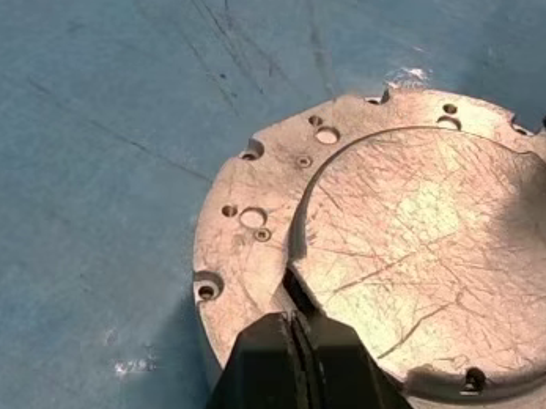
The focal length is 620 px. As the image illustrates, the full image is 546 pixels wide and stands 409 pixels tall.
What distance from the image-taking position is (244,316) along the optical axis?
0.343 feet

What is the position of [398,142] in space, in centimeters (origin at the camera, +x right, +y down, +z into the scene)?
(2.5, -1.2, 12.6)

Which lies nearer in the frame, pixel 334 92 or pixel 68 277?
pixel 68 277

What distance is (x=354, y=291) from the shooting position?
104 millimetres

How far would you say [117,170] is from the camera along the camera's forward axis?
168mm

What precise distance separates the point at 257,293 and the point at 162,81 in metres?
0.106

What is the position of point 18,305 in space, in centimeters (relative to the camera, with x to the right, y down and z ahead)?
(-5.9, 2.3, 13.8)

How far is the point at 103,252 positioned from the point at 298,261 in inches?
2.53

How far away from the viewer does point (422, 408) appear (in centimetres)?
9.8

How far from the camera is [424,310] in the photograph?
10.3cm

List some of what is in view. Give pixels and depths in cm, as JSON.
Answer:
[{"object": "lid", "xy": [453, 261], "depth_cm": 10.9}]

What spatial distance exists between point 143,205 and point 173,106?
0.039 meters

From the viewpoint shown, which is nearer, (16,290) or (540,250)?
(540,250)

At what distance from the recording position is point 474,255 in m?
0.111

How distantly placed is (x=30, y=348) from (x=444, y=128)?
10.1 centimetres

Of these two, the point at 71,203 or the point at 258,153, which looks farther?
the point at 71,203

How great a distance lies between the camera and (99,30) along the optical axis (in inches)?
7.93

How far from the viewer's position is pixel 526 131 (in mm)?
135
